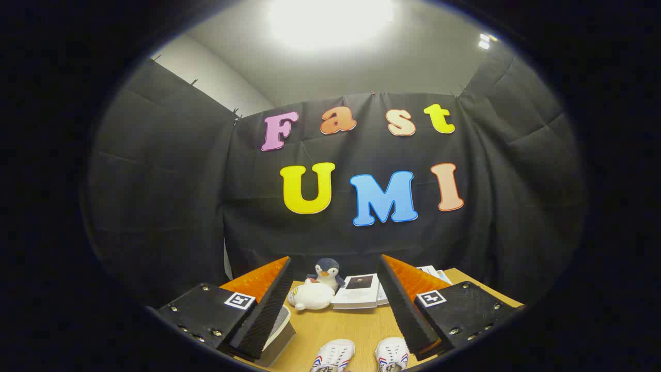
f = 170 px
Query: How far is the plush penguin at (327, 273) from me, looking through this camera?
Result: Around 630 millimetres
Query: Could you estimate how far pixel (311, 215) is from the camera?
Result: Around 950 millimetres
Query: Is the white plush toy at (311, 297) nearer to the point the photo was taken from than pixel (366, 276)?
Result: Yes
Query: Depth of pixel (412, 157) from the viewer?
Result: Around 889 millimetres
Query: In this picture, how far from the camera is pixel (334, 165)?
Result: Around 969 millimetres
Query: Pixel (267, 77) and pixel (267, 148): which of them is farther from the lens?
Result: Pixel (267, 77)
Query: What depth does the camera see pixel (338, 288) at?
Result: Around 634 millimetres
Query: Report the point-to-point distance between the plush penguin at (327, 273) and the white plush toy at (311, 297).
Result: Around 147 millimetres
